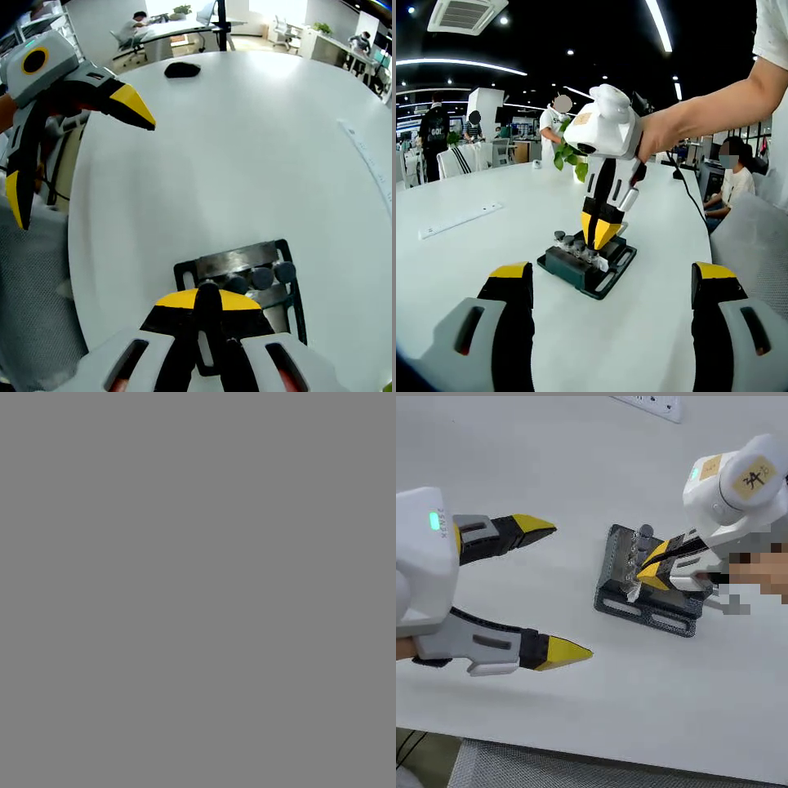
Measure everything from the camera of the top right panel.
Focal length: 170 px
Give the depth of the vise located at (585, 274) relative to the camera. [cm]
Around 22.6 centimeters.
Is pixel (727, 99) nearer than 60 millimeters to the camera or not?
No.
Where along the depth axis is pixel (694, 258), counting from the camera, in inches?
Around 13.3 inches.
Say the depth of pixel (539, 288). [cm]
Around 24.5 centimeters.
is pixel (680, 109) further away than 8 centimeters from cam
Yes.
